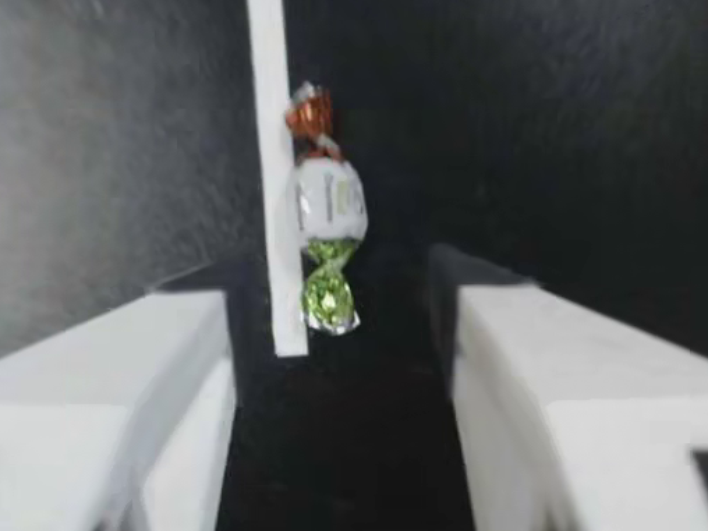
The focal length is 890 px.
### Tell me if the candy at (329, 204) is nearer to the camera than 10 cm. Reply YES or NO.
NO

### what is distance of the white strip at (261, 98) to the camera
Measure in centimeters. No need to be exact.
About 24 cm.

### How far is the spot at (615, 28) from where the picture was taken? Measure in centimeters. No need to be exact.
Close to 24 cm.

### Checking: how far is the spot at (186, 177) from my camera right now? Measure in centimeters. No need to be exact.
24 cm or so.

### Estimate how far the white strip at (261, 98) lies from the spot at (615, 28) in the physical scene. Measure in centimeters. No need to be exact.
About 10 cm, straight-line.

